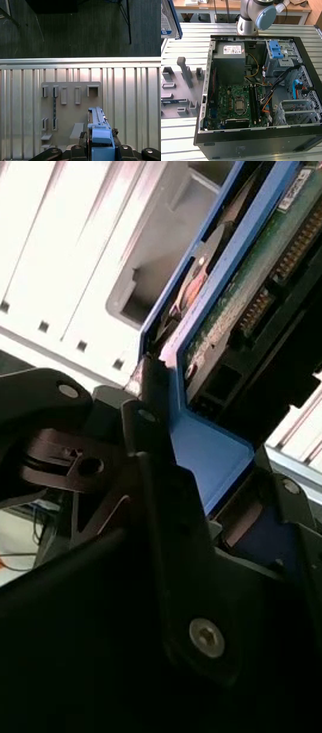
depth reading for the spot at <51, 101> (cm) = 46
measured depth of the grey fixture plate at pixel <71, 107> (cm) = 45
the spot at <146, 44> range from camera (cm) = 126
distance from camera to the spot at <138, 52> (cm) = 126
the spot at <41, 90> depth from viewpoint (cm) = 44
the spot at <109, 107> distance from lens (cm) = 45
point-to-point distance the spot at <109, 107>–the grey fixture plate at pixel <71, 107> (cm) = 13
